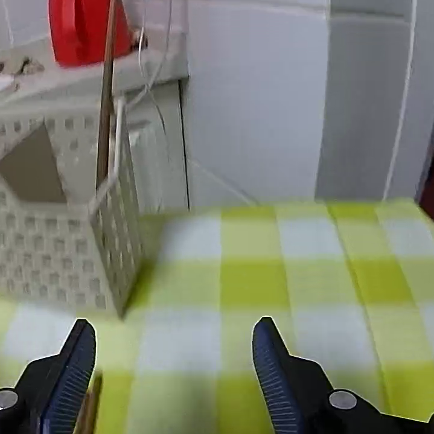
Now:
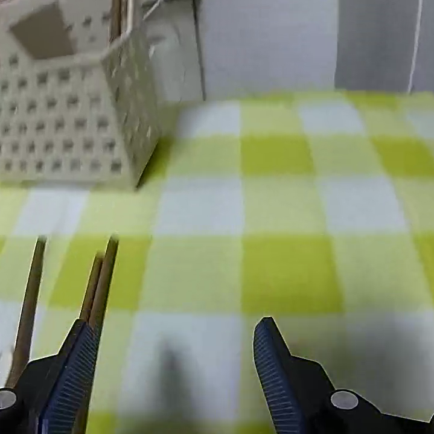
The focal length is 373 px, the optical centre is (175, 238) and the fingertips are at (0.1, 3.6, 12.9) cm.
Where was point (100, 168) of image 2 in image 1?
[85, 300]
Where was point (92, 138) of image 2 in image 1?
[77, 275]
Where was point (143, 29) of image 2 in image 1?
[129, 147]
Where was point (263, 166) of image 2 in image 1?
[242, 296]
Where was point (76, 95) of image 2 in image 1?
[63, 239]
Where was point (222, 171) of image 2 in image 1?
[202, 302]
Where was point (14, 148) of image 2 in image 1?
[1, 269]
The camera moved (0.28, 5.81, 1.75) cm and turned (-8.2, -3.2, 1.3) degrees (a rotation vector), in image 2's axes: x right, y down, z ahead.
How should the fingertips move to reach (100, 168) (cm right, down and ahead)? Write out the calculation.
In image 1: (85, 300)
Lens distortion: small
Corrected for the turn = (85, 300) rotated by (8.2, 3.2, -1.3) degrees = (109, 247)
Parallax in y = 247 − 168 = 79 px
Pixels from centre = 247 − 238 = 9 px
Depth = (focal length × move down − pixels from centre × move ahead) / parallax = (373 × 5.81 − 9 × 1.75) / 79 = (2167.13 − 15.75) / 79 = 2151.38 / 79 = 27.2 cm
Right of the camera ≈ -5.6 cm
Down from the camera ≈ -5.3 cm
From the fingertips = (right, down, depth) − fingertips = (-5.6, -5.3, 27.2) − (0.1, 3.6, 12.9) = (-5.7, -8.9, 14.3) cm
Would the fingertips close on that exact spot? no
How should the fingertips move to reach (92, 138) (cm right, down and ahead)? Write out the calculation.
In image 1: (77, 275)
Lens distortion: too large to triangulate
Estimated depth ≈ 24.0 cm
Right of the camera ≈ -5.6 cm
Down from the camera ≈ -6.7 cm
From the fingertips = (right, down, depth) − fingertips = (-5.6, -6.7, 24.0) − (0.1, 3.6, 12.9) = (-5.7, -10.3, 11.1) cm
Would the fingertips close on that exact spot? no
